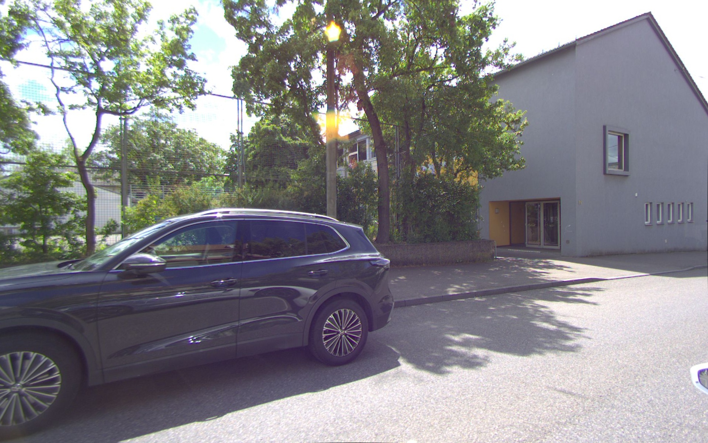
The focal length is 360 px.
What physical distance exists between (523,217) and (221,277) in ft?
70.7

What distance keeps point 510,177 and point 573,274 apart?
34.1 ft

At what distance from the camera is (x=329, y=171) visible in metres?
10.1

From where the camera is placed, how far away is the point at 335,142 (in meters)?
11.0

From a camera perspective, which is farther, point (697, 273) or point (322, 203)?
point (697, 273)

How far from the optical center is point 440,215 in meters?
14.5

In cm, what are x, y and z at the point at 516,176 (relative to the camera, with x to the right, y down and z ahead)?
(875, -254, 1995)

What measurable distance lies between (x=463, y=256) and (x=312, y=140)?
23.1ft

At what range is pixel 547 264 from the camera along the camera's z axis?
43.4 ft

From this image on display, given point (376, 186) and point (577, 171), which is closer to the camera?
point (376, 186)

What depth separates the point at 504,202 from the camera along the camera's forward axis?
22492mm

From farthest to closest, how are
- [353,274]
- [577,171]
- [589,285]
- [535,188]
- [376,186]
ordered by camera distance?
[535,188]
[577,171]
[376,186]
[589,285]
[353,274]

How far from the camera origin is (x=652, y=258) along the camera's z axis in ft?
53.4

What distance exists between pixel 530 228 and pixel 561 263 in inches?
442

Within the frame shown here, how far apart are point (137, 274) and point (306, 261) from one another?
1528 mm

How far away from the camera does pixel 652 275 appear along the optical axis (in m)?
11.6

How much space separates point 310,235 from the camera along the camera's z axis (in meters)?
4.93

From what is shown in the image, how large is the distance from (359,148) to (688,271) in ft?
40.7

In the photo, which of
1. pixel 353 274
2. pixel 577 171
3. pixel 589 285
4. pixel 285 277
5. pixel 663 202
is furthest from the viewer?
pixel 663 202

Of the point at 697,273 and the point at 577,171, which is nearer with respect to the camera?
the point at 697,273

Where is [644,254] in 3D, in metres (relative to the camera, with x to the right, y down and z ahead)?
(14.60, 1.46, 18.41)

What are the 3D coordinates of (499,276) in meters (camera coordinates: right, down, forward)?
(3.98, 1.39, 10.12)

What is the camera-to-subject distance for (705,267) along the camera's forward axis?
14441 mm
